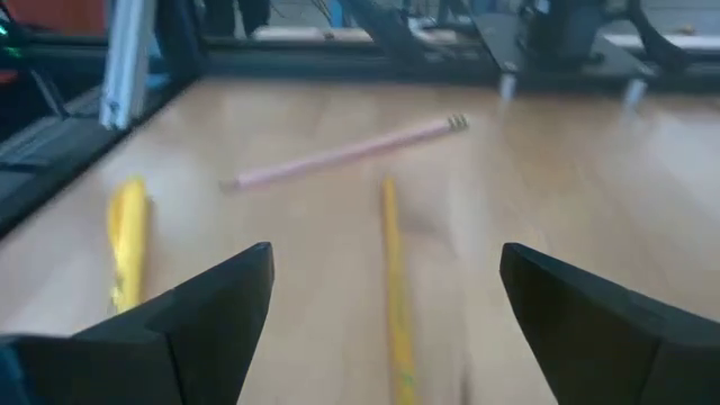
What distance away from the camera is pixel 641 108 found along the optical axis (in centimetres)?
30.0

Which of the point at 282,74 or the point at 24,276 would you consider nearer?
the point at 24,276

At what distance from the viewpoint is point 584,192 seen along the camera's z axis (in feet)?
0.704

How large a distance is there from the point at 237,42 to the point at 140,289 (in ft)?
1.009

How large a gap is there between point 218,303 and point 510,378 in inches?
4.31

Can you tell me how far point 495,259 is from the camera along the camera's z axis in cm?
17.6

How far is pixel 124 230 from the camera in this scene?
178 millimetres

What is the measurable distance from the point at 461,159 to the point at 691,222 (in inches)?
4.97

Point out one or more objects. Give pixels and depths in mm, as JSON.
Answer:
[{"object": "wooden orange pencil", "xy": [392, 280], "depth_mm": 166}]

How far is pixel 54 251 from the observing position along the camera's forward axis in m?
0.183

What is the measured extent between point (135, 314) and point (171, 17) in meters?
0.350

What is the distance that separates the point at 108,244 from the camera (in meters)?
0.186

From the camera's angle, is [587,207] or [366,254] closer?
[366,254]

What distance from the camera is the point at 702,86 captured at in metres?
0.328

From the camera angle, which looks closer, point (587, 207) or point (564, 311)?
point (564, 311)

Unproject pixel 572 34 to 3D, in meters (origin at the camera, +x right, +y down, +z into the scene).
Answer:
(0.182, -0.143, 0.311)

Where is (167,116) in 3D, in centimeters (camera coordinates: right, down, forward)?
(-15.8, -7.0, 30.0)

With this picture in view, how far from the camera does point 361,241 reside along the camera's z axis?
0.186 metres
